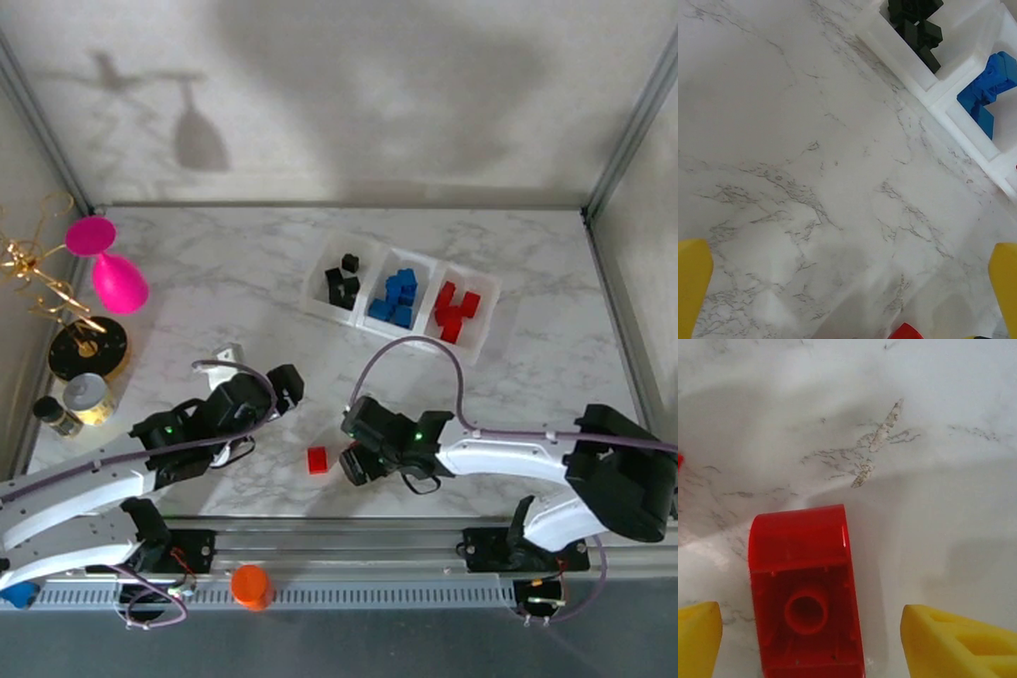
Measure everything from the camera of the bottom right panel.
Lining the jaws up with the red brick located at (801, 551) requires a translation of 0.1 in to the left and 1.0 in up.
